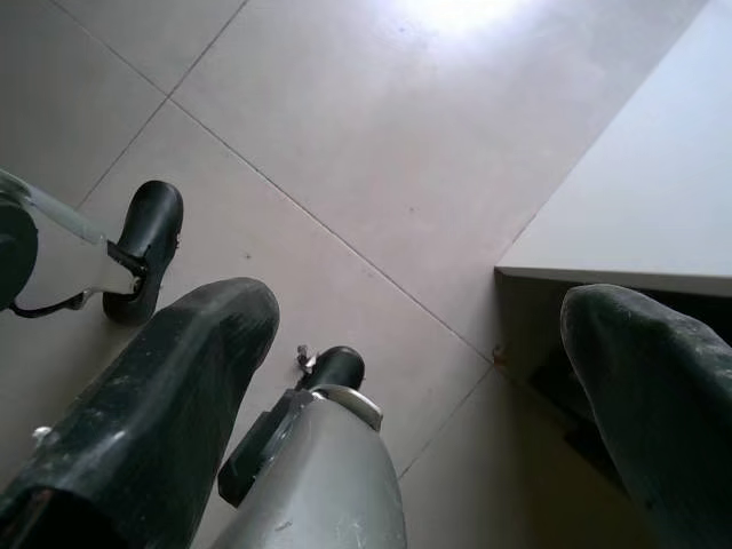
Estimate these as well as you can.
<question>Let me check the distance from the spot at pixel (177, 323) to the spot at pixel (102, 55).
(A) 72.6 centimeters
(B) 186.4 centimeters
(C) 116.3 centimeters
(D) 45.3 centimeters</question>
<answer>A</answer>
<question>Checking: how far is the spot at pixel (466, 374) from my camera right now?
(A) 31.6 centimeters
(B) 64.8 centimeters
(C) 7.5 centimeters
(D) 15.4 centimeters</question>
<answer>B</answer>
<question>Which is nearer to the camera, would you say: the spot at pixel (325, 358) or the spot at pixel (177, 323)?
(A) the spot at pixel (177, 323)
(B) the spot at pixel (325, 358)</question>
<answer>A</answer>
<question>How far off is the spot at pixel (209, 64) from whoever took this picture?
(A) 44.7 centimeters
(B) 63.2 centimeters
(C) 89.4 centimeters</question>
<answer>B</answer>
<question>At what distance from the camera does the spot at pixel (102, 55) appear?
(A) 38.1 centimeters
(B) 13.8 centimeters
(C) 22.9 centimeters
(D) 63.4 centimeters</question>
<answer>D</answer>
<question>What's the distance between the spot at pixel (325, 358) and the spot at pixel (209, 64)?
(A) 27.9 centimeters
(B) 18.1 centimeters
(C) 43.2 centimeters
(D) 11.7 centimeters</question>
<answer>C</answer>
